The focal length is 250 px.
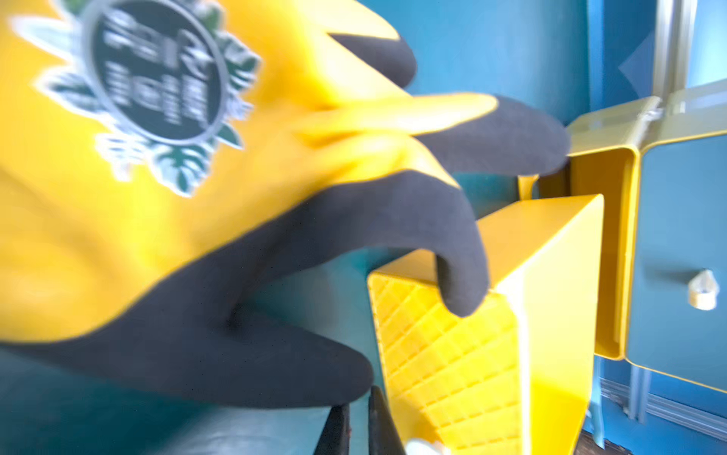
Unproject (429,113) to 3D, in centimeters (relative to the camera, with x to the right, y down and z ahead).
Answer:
(2.2, -3.8, 8.0)

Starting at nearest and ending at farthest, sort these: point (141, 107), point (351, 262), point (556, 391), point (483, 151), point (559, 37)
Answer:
point (141, 107) < point (483, 151) < point (351, 262) < point (556, 391) < point (559, 37)

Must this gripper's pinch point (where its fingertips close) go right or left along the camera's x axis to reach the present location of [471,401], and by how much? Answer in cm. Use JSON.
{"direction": "right", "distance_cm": 4.3}

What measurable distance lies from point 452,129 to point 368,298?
0.251ft

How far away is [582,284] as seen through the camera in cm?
20.7

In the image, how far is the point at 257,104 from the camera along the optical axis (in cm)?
7.3

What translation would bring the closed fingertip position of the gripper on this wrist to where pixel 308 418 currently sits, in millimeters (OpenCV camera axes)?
(-21, 19, 12)

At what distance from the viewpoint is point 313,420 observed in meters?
0.108

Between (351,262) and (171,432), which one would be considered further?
(351,262)

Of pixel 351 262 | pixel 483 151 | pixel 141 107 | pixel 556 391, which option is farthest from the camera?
pixel 556 391

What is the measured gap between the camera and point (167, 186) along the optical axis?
6.4cm

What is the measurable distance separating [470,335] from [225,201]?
89 millimetres

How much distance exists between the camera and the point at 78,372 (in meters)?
0.062

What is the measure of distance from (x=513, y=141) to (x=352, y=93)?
0.189 feet

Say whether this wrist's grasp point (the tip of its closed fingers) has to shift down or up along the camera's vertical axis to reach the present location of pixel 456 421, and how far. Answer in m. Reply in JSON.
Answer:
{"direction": "down", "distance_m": 0.019}

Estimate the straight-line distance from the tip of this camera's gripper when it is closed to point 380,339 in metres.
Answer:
0.034

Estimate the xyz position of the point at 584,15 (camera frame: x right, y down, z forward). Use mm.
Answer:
(287, -270, 322)

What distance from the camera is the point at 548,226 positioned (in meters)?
0.132

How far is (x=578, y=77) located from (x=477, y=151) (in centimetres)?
38.6

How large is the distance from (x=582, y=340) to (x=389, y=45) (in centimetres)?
27.0

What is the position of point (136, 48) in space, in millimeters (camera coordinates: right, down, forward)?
(-51, -41, 58)

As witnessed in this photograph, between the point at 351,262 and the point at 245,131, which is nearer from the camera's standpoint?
the point at 245,131

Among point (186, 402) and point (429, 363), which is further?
point (429, 363)

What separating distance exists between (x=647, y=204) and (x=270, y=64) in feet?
0.929

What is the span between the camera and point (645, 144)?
0.192 meters

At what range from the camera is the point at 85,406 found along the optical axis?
64 mm

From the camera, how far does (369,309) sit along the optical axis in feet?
0.407
